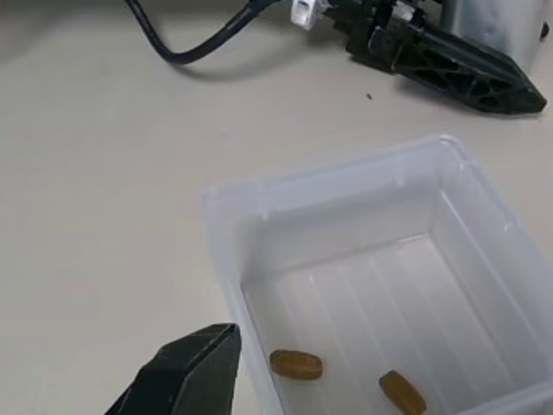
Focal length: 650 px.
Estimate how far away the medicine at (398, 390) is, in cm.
23.8
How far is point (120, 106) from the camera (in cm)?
34.5
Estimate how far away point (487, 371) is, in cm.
25.0
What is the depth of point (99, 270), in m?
0.27
